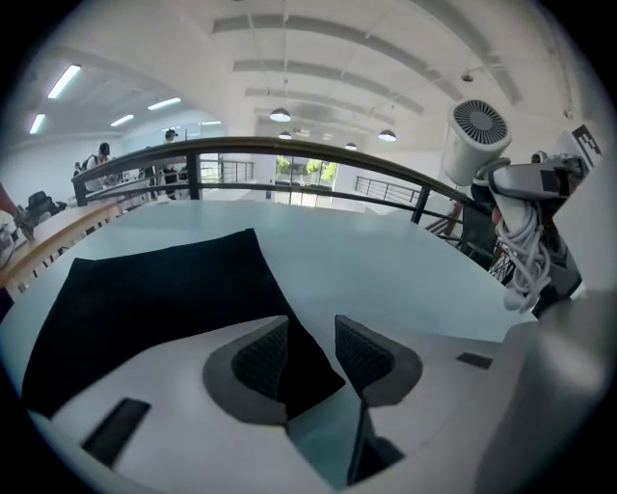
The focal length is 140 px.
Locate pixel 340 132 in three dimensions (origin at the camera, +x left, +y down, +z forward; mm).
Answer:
(-1239, -4718, 5158)

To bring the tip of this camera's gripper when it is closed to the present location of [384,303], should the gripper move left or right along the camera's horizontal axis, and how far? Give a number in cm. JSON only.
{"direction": "right", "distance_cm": 9.2}

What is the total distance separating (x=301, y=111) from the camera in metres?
4.19

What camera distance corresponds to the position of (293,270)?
8.48 inches

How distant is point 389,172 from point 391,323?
846 mm

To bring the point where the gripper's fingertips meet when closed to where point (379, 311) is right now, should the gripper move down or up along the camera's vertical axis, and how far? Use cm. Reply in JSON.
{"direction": "down", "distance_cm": 3.1}

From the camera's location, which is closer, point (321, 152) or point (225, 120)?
point (321, 152)

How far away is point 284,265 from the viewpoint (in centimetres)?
22.2

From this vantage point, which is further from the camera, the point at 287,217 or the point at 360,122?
the point at 360,122

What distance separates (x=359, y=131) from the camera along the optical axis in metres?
4.95

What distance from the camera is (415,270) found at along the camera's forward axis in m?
0.27

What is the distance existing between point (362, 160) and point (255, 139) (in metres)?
0.54

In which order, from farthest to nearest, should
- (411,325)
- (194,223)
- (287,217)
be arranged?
1. (287,217)
2. (194,223)
3. (411,325)

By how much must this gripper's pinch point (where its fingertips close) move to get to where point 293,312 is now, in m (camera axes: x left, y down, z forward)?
(0.027, 0.021, 0.043)

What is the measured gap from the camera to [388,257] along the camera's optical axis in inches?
11.78

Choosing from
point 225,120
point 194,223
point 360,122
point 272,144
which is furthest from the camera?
point 360,122

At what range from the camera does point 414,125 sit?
137.49 inches

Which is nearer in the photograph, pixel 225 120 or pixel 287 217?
pixel 287 217

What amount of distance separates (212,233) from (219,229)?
28 mm

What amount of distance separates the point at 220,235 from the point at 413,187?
542.1cm

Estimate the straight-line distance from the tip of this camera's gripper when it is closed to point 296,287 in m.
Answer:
0.08

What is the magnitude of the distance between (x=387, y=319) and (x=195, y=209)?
0.55 meters

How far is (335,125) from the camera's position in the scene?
481.7 cm

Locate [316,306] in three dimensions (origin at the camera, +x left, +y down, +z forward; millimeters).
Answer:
(-7, 72, 164)

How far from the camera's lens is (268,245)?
26.7 centimetres

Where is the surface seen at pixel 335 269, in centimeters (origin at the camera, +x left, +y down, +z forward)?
(-4.1, 4.0, 23.4)

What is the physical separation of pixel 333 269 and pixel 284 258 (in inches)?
3.22
